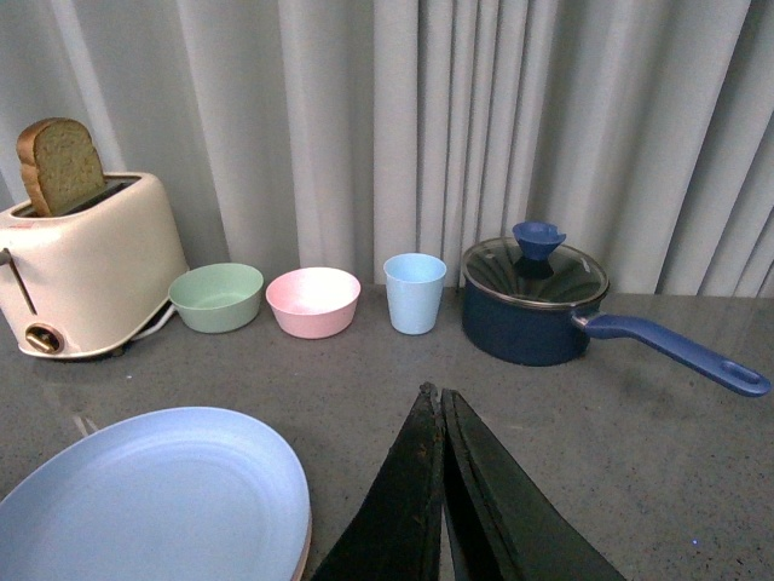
Q1. which direction should the robot hand go, and how much, to face the light blue plate at pixel 182,493 straight on
Report lengths in mm. Tell me briefly.
A1. 171 mm to the left and 255 mm down.

Q2. Left or right: where is the long handle at pixel 600,326 relative to the jaws? Tell me briefly.
A2. The answer is right.

Q3. Robot self-check: advance 140 mm in gripper direction; still short of the long handle at pixel 600,326? Reply YES or NO.
A3. YES

Q4. Does the TCP fall short of the light blue plate at pixel 182,493 after 100 mm along its heading? Reply YES or NO.
A4. YES

